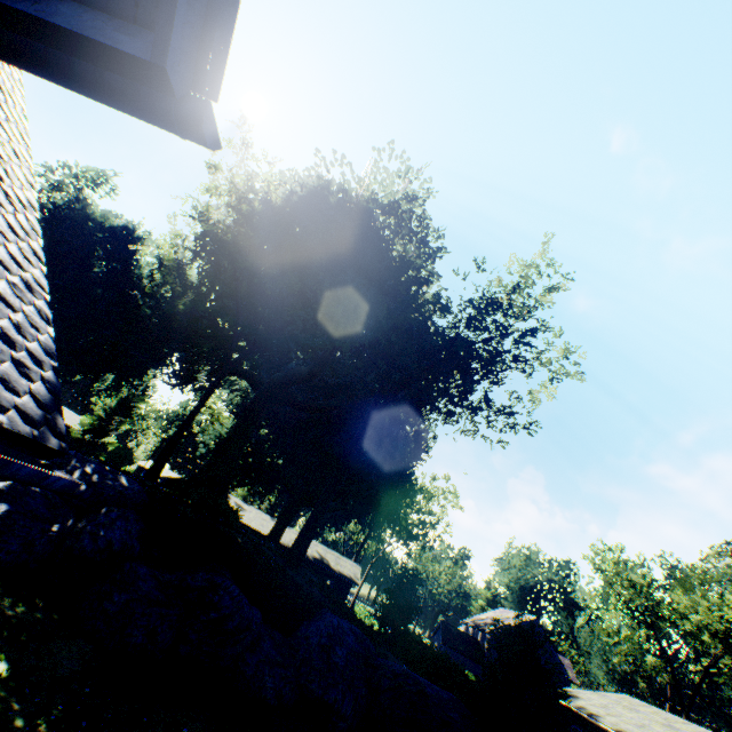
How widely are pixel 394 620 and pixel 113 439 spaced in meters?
64.1

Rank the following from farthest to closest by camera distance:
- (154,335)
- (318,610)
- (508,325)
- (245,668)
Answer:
(154,335) → (508,325) → (318,610) → (245,668)

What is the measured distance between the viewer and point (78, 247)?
119 ft

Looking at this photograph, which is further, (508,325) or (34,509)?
(508,325)

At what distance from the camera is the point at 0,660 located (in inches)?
253

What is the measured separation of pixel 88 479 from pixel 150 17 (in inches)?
587

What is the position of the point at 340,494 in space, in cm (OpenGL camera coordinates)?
(-290, -1452, -4131)

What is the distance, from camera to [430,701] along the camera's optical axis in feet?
37.0

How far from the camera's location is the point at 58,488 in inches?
94.0

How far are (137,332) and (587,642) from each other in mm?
99176

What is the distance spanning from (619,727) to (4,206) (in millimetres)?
31251

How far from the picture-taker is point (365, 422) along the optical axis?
66.1 feet

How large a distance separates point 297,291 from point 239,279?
6.09m

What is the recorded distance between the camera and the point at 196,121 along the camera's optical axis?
6.98 feet

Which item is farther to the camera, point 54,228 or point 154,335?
point 54,228

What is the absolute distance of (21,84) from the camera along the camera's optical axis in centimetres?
438

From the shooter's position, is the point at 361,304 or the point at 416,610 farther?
the point at 416,610

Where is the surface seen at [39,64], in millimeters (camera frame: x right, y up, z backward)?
(-2051, 1893, -2299)

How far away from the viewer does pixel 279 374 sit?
31.2 m

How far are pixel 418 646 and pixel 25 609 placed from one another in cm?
2720

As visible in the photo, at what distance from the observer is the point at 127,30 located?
81.3 inches

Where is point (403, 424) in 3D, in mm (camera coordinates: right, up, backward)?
(3294, -5220, -32438)

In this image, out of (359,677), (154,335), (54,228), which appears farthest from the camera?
(54,228)
